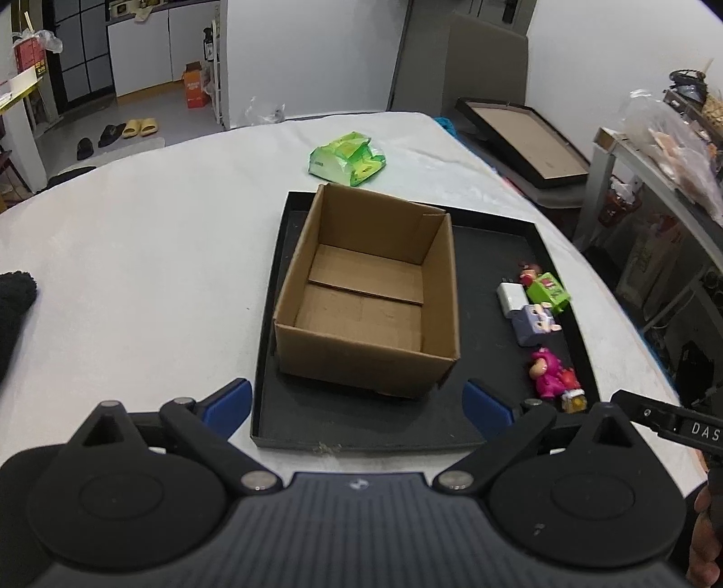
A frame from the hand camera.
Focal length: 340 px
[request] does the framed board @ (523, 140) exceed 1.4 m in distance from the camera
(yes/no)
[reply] No.
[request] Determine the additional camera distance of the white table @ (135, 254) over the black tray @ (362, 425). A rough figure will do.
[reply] 0.10 m.
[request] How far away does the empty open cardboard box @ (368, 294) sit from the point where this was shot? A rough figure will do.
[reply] 0.40 m.
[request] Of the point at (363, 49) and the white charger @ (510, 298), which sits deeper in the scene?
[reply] The point at (363, 49).
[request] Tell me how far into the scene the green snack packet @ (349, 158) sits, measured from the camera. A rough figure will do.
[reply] 0.57 m.
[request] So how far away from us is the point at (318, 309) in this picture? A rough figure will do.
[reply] 0.38 m.
